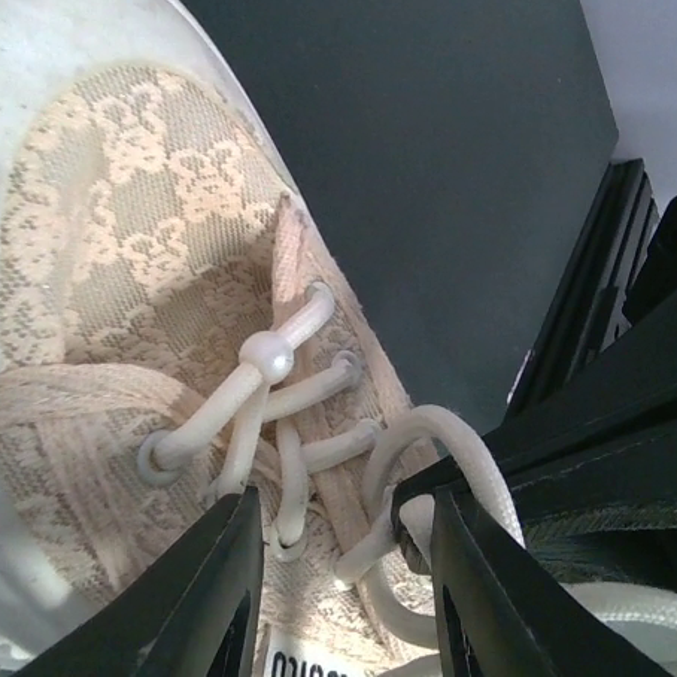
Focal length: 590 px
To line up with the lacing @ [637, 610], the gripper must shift right.
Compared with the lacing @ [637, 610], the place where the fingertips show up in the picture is higher.
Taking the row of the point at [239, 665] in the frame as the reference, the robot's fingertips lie above it.
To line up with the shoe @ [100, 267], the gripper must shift left.
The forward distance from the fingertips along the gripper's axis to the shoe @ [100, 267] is 2.4 cm.
